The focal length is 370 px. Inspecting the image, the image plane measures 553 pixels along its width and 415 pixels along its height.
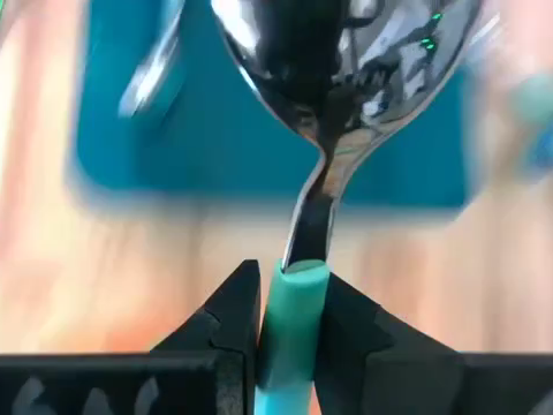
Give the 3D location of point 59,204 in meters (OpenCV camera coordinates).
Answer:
(-0.128, -0.002, 0.208)

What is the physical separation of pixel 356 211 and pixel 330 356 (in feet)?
0.555

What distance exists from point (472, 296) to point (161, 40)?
254 mm

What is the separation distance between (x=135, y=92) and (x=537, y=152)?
0.267 meters

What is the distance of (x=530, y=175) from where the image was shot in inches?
10.33

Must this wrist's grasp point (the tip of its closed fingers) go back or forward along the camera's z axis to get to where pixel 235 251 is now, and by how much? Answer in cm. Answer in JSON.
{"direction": "forward", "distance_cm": 11.3}

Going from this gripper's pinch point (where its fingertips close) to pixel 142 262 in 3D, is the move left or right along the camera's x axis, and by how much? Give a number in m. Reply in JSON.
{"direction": "left", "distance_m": 0.080}

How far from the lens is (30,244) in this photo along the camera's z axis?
0.203 meters

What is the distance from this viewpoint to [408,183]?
0.247 m

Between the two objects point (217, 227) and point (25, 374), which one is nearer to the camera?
point (25, 374)

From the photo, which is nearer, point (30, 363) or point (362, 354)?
point (30, 363)

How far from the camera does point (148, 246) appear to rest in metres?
0.214

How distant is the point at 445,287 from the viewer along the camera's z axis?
0.799 ft

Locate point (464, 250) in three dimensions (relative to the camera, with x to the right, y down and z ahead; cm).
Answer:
(12.0, 2.8, 24.9)

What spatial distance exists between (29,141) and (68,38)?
0.068 meters

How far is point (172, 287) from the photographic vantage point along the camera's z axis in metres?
0.214

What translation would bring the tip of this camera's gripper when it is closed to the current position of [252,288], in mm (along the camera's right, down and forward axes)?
(-6, -2, -25)

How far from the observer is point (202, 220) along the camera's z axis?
0.221m

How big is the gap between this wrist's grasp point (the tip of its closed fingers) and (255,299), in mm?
31

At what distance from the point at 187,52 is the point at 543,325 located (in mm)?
287

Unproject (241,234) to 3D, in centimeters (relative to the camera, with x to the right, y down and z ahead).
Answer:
(-2.2, 1.6, 22.5)

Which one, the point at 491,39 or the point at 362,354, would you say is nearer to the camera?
the point at 362,354

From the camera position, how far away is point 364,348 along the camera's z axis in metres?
0.061

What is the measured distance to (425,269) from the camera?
0.243 meters

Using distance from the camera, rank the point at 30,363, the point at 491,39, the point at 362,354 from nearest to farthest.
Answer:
the point at 30,363
the point at 362,354
the point at 491,39

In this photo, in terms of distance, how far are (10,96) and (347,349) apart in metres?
0.241

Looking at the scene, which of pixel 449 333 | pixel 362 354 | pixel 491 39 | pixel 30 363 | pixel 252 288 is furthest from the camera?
pixel 491 39
